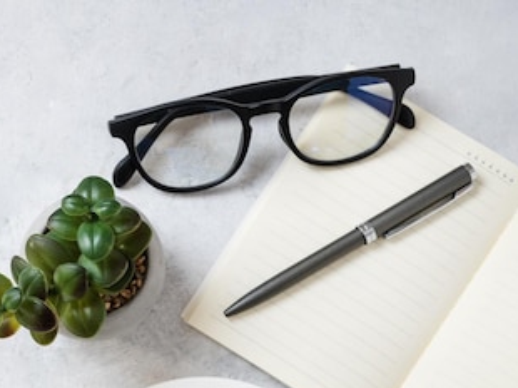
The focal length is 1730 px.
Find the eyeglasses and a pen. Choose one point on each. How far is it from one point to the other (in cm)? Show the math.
Eyeglasses: at (229, 112), depth ≈ 82.4 cm
Pen: at (365, 234), depth ≈ 80.3 cm
Offset in the image plane ≈ 8.5 cm
Depth offset = 82.4 - 80.3 = 2.1 cm
Total distance = √(offset in the image plane² + depth offset²) = √(8.5² + 2.1²) = 8.8 cm
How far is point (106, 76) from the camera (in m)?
0.830
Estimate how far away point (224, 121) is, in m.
0.826
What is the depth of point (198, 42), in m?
0.827
